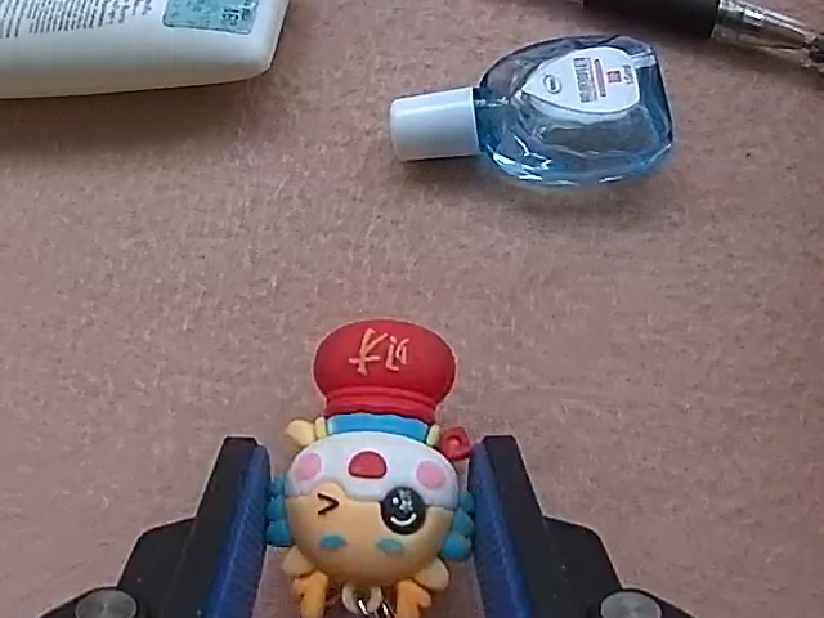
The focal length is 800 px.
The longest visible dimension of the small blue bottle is 5.1 centimetres.
